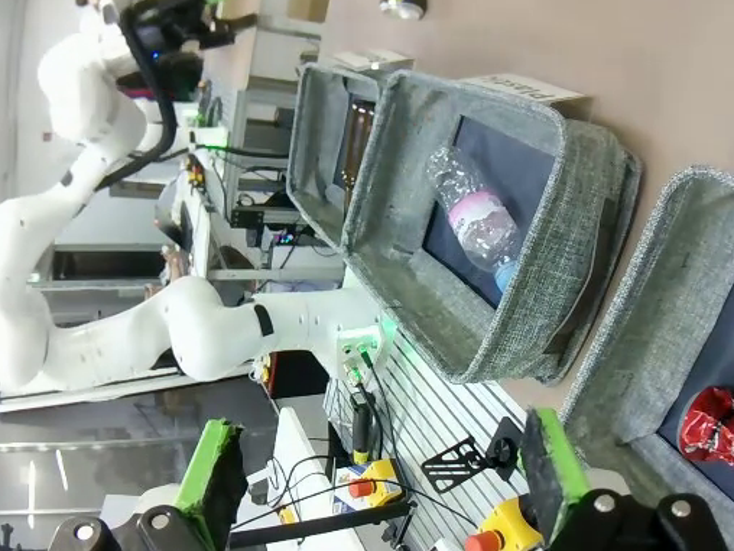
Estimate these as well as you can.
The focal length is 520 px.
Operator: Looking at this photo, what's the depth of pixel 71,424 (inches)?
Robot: 121.3 inches
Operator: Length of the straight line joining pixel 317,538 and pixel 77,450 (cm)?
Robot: 267.0 centimeters
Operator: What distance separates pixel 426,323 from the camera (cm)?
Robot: 49.8 centimeters
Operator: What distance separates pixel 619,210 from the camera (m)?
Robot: 0.368 meters
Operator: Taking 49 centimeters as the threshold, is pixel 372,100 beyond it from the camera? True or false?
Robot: True
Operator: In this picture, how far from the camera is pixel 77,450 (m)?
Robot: 2.949 meters
